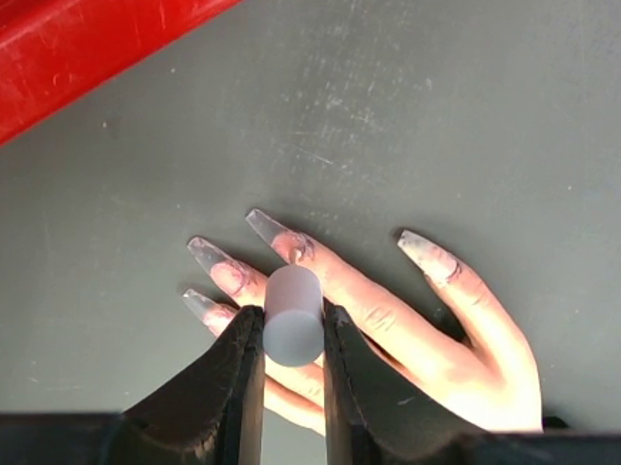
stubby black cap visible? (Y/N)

N

